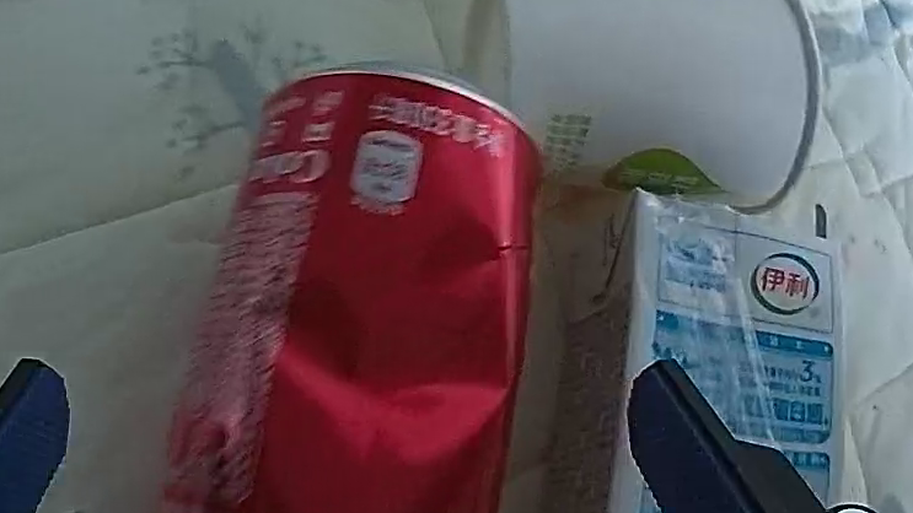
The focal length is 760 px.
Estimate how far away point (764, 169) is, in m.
0.17
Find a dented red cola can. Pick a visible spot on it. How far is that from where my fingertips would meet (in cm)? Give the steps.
Where the fingertips would meet: at (348, 358), depth ≈ 13.1 cm
Dented red cola can: at (344, 406), depth ≈ 11.8 cm
Forward = object depth − fingertip depth = 11.8 − 13.1 = -1.3 cm
Right of the fingertips ≈ -0.1 cm
Down from the fingertips ≈ 0.5 cm
Distance = √(forward² + right² + down²) = √((-1.3)² + (-0.1)² + 0.5²) = 1.4 cm
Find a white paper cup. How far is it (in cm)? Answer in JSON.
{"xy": [645, 80], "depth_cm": 17.2}
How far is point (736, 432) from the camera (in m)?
0.14
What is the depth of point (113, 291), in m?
0.18
